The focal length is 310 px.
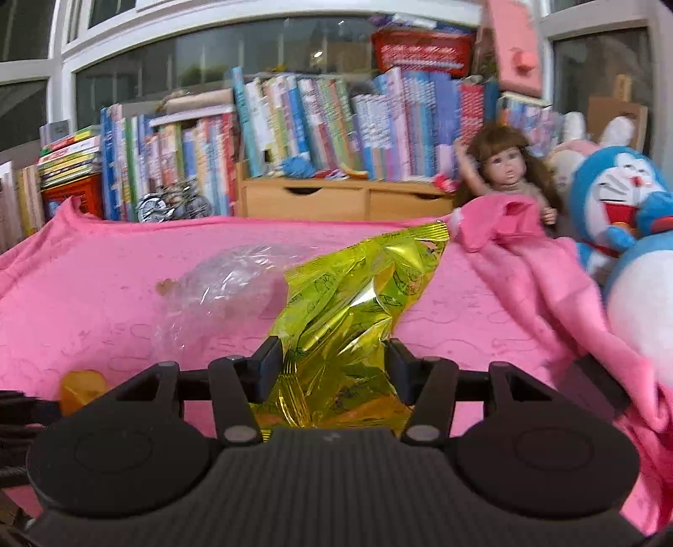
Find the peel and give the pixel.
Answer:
[80, 389]

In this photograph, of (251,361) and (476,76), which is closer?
(251,361)

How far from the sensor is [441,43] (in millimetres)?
473

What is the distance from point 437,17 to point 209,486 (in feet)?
2.735

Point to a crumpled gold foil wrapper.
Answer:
(358, 295)

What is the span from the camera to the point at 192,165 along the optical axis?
23.74 inches

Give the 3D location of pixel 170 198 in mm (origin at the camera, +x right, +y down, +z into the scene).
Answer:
(-355, -156, 608)

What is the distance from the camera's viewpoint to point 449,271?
1.382 ft

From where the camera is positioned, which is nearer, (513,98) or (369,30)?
(513,98)

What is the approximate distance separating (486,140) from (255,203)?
1.434 ft

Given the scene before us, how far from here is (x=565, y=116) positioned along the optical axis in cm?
43.2

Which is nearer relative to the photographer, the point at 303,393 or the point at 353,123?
the point at 303,393

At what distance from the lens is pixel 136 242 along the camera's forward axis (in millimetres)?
503

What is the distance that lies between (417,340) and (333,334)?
0.607 feet

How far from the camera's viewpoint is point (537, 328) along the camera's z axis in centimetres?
27.7

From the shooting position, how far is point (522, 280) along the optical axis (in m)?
0.314

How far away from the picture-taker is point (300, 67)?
2.342 ft

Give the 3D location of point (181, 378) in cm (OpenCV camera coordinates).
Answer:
(-4.5, 3.2, 8.0)

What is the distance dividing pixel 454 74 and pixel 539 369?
0.548 m
